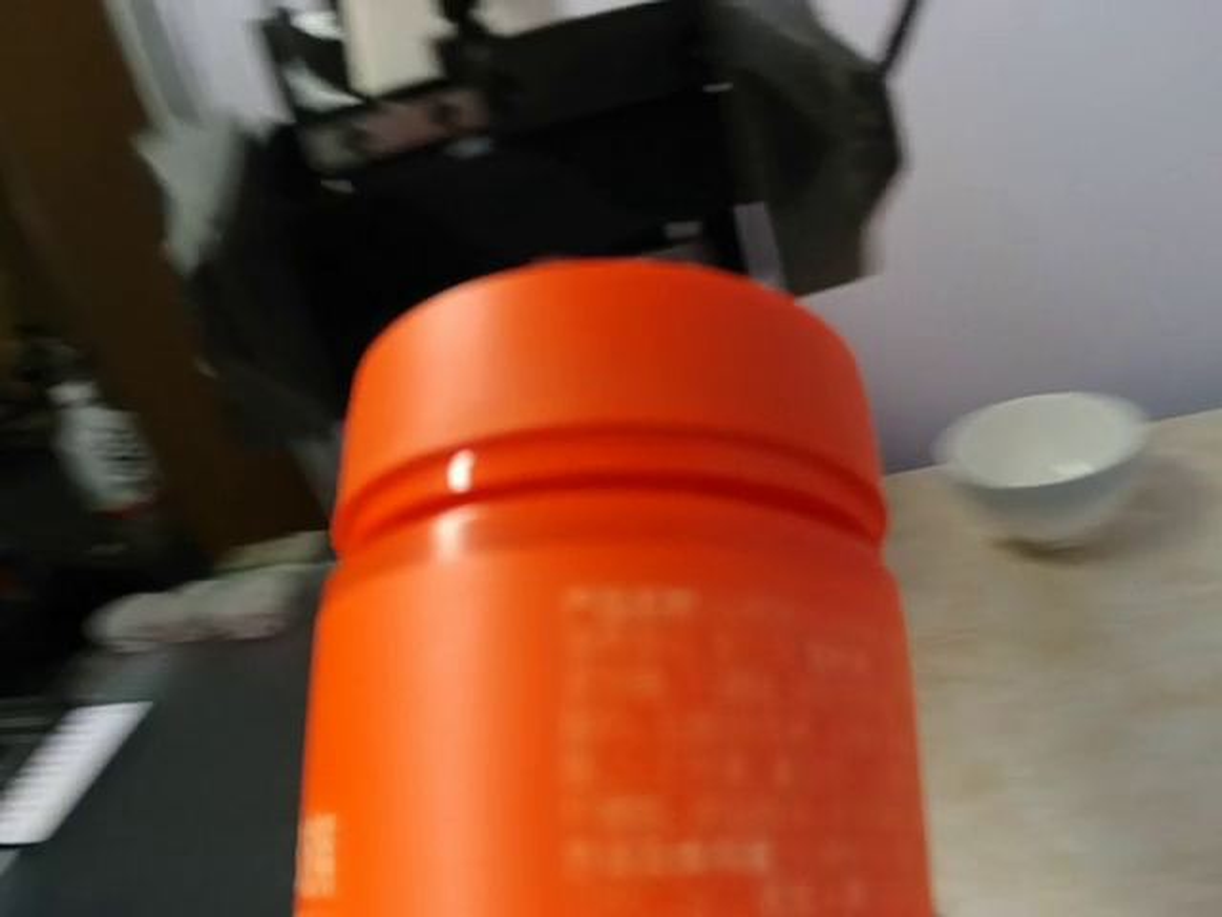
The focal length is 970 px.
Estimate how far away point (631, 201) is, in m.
0.210
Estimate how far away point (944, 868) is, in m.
0.390
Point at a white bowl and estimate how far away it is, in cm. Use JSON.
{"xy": [1045, 463], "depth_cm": 58.8}
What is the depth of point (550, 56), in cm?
18.8
